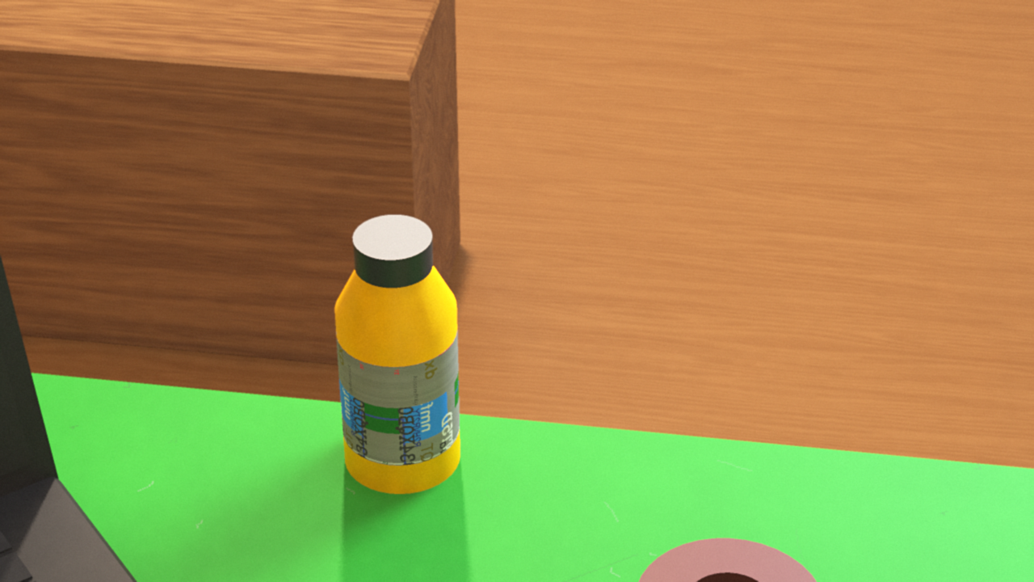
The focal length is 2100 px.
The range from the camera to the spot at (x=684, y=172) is 2684 millimetres.
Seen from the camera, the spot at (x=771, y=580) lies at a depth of 768 millimetres.
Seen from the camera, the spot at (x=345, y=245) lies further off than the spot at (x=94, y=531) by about 1457 millimetres.
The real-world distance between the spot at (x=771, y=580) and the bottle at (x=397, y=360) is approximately 162 millimetres.
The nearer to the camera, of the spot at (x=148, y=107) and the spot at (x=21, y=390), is the spot at (x=21, y=390).
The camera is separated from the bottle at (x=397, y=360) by 797 millimetres.
